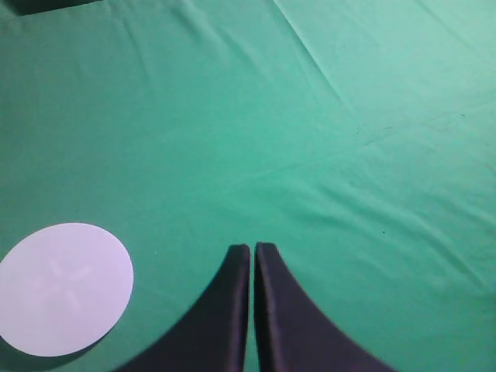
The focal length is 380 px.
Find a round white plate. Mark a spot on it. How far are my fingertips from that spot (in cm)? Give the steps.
Where the fingertips would meet: at (255, 273), depth ≈ 12.0 cm
Round white plate: at (63, 289), depth ≈ 34.5 cm
Forward = object depth − fingertip depth = 34.5 − 12.0 = 22.5 cm
Right of the fingertips ≈ -16.8 cm
Down from the fingertips ≈ 7.3 cm
Straight-line distance = √(forward² + right² + down²) = √(22.5² + (-16.8)² + 7.3²) = 29.0 cm
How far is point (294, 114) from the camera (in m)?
0.478
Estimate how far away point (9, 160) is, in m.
0.423
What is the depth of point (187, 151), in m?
0.441
